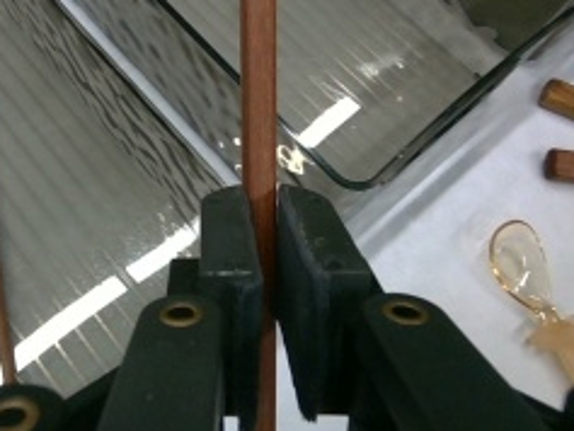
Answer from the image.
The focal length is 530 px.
The camera is separated from pixel (548,15) by 26 cm.
Between pixel (175,42) and pixel (301,357), the one that lies farther from the camera is pixel (175,42).
Straight-line distance, pixel (175,42) to the stick at pixel (257,49): 14 cm.
The camera is separated from pixel (90,185) by 25 cm.
Pixel (56,330) lies at a distance from pixel (148,3) of about 15 cm.
Between pixel (90,185) and pixel (548,15), the distance is 23 cm.
